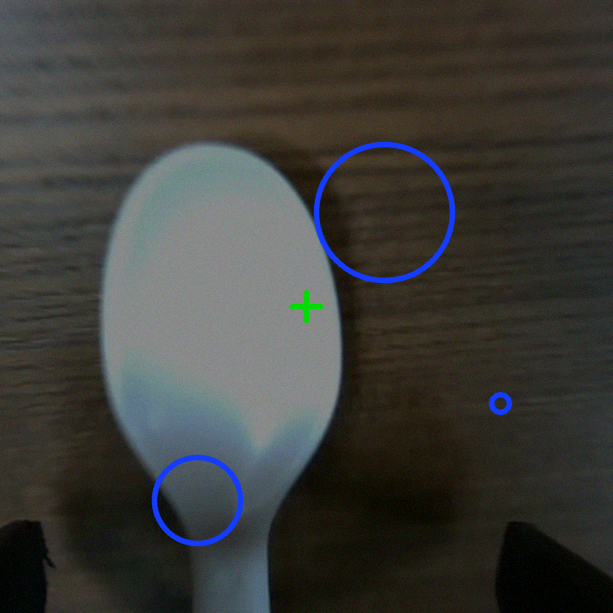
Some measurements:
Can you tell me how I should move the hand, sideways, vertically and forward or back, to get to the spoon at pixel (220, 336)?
left 0.3 inches / up 1.4 inches / forward 0.1 inches

